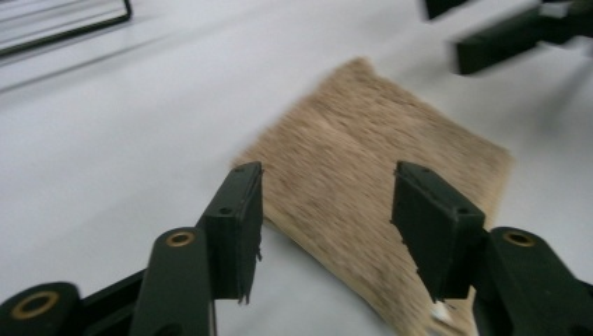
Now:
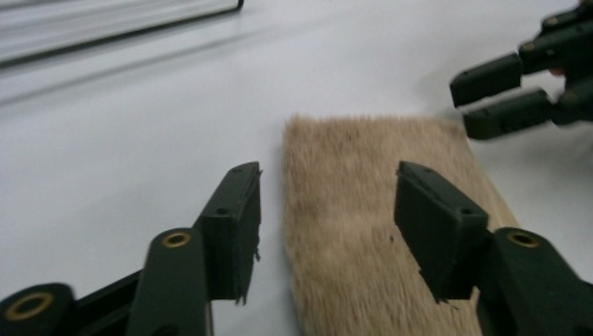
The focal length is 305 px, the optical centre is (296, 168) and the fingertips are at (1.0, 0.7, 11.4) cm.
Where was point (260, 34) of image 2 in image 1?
[154, 42]
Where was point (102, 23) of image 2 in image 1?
out of view
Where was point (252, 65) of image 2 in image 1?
[145, 78]
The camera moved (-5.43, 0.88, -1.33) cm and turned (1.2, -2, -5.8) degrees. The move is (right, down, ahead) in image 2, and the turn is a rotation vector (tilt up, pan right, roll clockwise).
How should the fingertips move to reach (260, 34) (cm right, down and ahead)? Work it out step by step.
In image 1: (154, 42)
Lens distortion: small
Corrected for the turn = (154, 42) rotated by (-1.2, 2, 5.8) degrees = (181, 38)
Parallax in x = 181 - 260 = -79 px
Pixels from centre = 181 - 296 = -115 px
Depth = (focal length * move right - pixels from centre * move ahead) / parallax = (305 * (-5.43) - (-115) * (-1.33)) / (-79) = (-1656.15 - 152.95) / (-79) = -1809.1 / (-79) = 22.9 cm
Right of the camera = (x - centre x) * depth / focal length = (260 - 296) * 22.9 / 305 = -2.7 cm
Down from the camera = (y - centre y) * depth / focal length = (34 - 168) * 22.9 / 305 = -10.1 cm
From the fingertips = (right, down, depth) - fingertips = (-2.7, -10.1, 22.9) - (1.0, 0.7, 11.4) = (-3.7, -10.8, 11.5) cm
Between the fingers? no
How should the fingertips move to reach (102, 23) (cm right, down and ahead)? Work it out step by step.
In image 1: out of view, so can't triangulate
Depth by eye ≈ 20.1 cm
Right of the camera ≈ -13.0 cm
Down from the camera ≈ -9.7 cm
From the fingertips = (right, down, depth) - fingertips = (-13.0, -9.7, 20.1) - (1.0, 0.7, 11.4) = (-14.0, -10.4, 8.7) cm
Between the fingers? no
